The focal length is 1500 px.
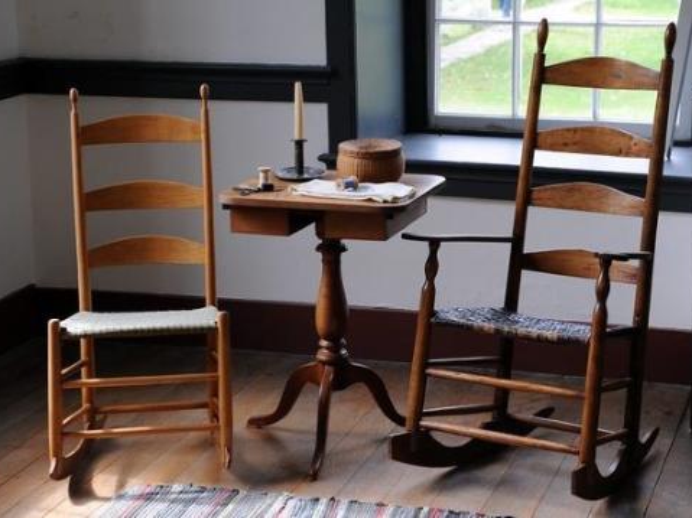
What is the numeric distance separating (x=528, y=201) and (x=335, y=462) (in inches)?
37.0

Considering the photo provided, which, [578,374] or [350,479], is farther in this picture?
[578,374]

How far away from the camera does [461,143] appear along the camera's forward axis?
5264 mm

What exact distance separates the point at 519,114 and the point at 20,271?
188 cm

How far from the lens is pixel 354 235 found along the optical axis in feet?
13.4

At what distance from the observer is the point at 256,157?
5.17 m

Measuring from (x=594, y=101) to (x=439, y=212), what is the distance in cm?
68

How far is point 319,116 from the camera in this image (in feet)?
16.7

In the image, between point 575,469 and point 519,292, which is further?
point 519,292

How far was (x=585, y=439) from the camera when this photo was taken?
12.9 feet

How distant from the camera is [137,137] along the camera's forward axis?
440cm

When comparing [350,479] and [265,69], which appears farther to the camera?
[265,69]

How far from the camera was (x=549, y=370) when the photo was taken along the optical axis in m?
5.04

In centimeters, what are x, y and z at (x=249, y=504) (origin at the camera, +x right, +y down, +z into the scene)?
(-26, 66, 402)

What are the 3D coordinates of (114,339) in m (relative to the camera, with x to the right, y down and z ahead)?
(-0.84, 0.29, 5.48)

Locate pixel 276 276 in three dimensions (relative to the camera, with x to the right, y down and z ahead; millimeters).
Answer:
(-243, 61, 5278)

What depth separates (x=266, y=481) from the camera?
165 inches

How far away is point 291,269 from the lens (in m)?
5.26

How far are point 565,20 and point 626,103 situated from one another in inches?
13.8

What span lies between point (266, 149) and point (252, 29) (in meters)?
0.41

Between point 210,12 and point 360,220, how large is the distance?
1.39 meters
